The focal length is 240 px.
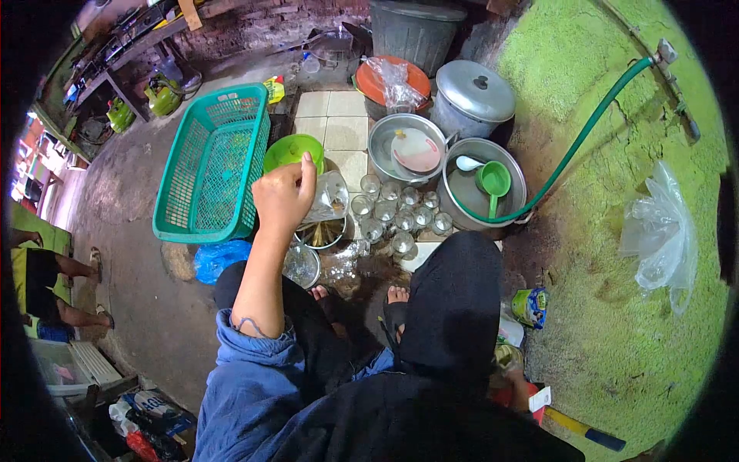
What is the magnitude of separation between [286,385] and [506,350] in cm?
78.4

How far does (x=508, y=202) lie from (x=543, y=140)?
305 millimetres

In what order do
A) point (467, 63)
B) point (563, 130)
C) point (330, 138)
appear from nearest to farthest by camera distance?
1. point (563, 130)
2. point (467, 63)
3. point (330, 138)

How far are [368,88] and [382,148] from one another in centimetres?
25.8

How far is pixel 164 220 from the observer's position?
621 mm

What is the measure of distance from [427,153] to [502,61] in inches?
24.13

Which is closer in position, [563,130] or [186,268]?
[563,130]

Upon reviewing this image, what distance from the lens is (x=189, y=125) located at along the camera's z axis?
70.1 centimetres

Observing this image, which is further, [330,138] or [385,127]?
[330,138]

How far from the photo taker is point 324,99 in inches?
41.79

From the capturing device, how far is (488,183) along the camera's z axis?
0.918m

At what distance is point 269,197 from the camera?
28.9 cm

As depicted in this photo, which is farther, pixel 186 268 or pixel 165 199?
pixel 186 268

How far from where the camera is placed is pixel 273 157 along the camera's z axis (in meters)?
0.812

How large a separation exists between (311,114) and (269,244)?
3.040 ft

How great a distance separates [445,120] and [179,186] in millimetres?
1112

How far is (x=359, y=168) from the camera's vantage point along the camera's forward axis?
995mm

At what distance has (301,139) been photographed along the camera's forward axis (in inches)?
32.32

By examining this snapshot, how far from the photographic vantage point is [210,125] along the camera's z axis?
0.828m

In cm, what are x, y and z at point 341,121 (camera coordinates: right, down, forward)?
(-15.8, -49.6, 104.2)

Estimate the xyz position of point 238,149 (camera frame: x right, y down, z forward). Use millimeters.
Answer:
(-585, -326, 863)

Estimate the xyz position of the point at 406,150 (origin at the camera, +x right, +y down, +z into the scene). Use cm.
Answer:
(12.4, -29.2, 88.2)

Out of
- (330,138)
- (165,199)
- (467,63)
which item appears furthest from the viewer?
(330,138)
